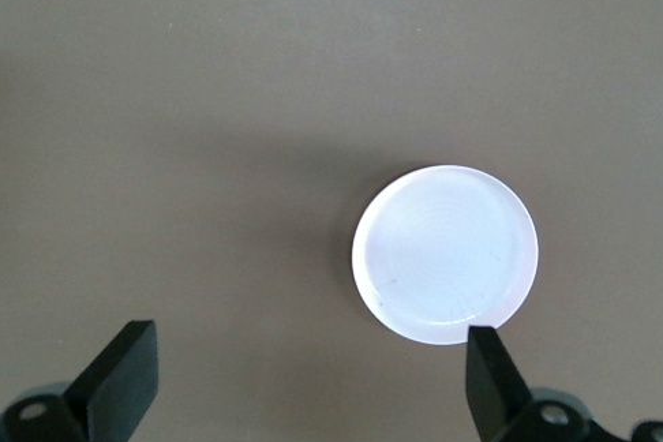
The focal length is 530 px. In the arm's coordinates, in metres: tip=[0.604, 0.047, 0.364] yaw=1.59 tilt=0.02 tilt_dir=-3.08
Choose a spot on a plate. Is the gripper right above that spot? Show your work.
Plate: pixel (446, 246)
Where the gripper would land: (337, 169)
Gap right in the image ≈ 0.110 m
Gap up in the image ≈ -0.079 m
Image right, in the arm's axes = (cos(yaw), sin(yaw)) = (cos(1.59), sin(1.59)) = (-0.019, 1.000)
Image up, in the arm's axes = (-sin(yaw), cos(yaw)) = (-1.000, -0.019)
Move = gap right × image right + gap up × image up = 0.110 × (-0.019, 1.000) + (-0.079) × (-1.000, -0.019) = (0.077, 0.112) m
Goal = tip + move = (0.604, 0.047) + (0.077, 0.112) = (0.681, 0.159) m
Distance to move = √(0.077² + 0.112²) = 0.136 m
Lined up (within 0.02 m)? 0.136 ≥ 0.02, so no
